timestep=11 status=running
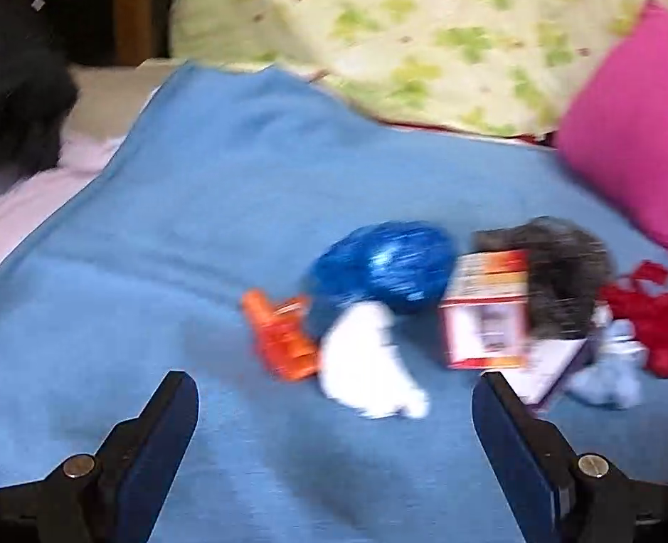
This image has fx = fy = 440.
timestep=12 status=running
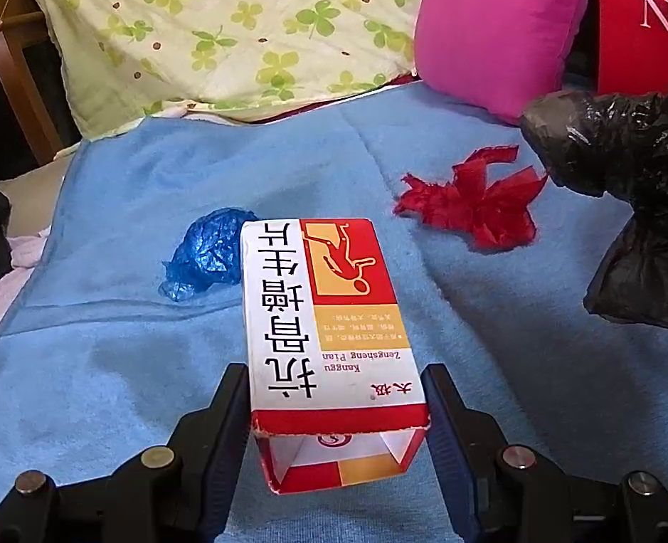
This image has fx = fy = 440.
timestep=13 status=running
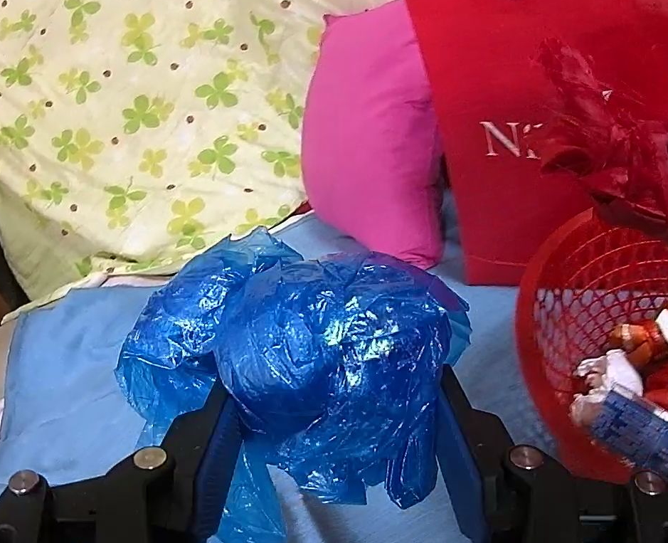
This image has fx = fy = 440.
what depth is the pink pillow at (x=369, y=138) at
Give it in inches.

~20.8 inches.

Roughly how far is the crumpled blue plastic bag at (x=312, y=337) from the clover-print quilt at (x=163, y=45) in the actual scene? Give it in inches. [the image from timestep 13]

~42.5 inches.

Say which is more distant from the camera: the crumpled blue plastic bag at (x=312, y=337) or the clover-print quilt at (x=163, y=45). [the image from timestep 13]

The clover-print quilt.

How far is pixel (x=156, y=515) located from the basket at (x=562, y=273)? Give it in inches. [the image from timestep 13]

~10.8 inches.

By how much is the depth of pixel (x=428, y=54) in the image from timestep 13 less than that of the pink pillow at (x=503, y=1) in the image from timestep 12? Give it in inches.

3.9 inches.

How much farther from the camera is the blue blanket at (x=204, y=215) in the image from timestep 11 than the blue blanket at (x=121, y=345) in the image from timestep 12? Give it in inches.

2.2 inches.

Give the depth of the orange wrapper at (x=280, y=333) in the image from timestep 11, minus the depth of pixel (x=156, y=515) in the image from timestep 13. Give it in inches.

8.3 inches.

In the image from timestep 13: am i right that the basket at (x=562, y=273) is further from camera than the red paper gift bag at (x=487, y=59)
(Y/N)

N.

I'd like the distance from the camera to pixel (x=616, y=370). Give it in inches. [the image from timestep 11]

~9.4 inches.

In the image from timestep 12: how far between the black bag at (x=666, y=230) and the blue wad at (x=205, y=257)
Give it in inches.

~13.1 inches.

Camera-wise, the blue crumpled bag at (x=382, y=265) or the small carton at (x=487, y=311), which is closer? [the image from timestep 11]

The small carton.

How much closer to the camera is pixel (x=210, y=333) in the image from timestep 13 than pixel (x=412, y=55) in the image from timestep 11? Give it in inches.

27.2 inches.

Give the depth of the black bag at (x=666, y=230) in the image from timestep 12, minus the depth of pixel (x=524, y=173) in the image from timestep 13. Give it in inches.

-8.9 inches.

